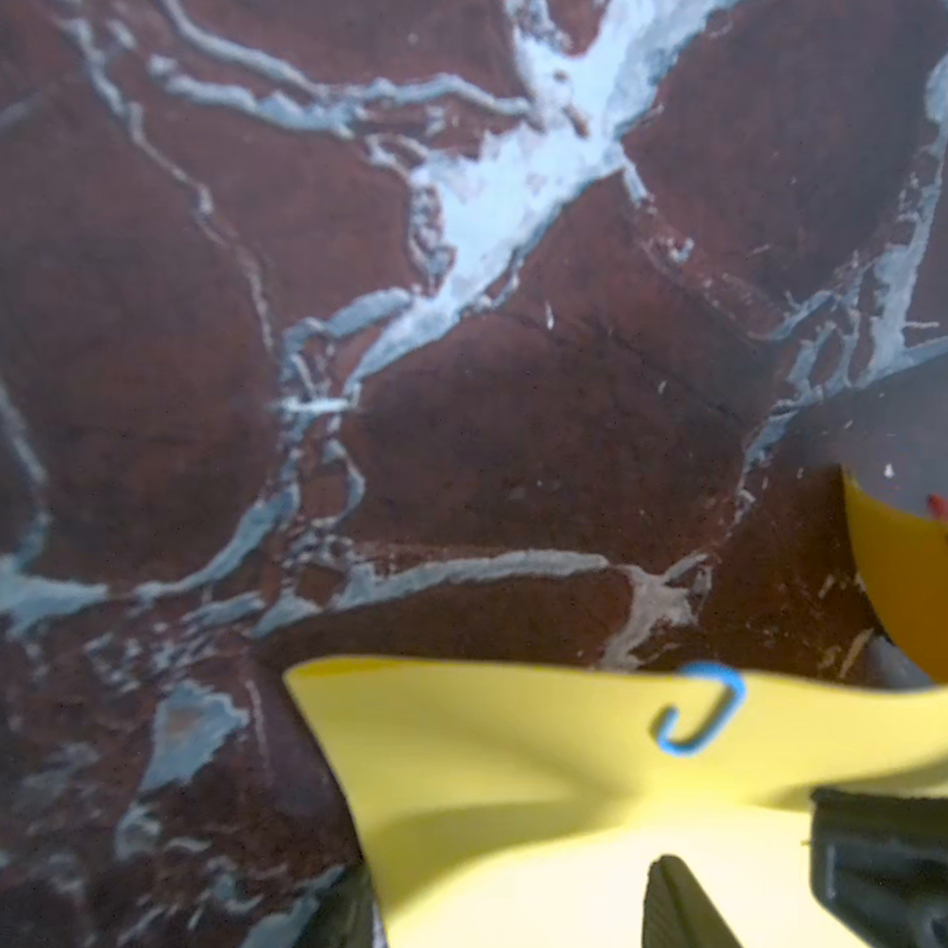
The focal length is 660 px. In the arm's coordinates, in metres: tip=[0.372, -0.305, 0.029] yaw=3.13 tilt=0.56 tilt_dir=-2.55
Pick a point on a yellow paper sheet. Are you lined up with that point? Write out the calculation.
Yellow paper sheet: pixel (541, 771)
Where the gripper would land: (491, 852)
Error right in the picture ≈ 0.008 m
Error up in the picture ≈ 0.011 m
Picture right, in the arm's axes = (cos(yaw), sin(yaw)) = (cos(3.13), sin(3.13)) = (-1.000, 0.012)
Picture up, in the arm's axes = (-sin(yaw), cos(yaw)) = (-0.012, -1.000)
Move = error right * picture right + error up * picture up = 0.008 * (-1.000, 0.012) + 0.011 * (-0.012, -1.000) = (-0.008, -0.011) m
Goal = tip + move = (0.372, -0.305) + (-0.008, -0.011) = (0.364, -0.316) m
Distance to move = sqrt((-0.008)^2 + (-0.011)^2) = 0.014 m
Lined up (within 0.02 m)? 0.014 < 0.02, so yes
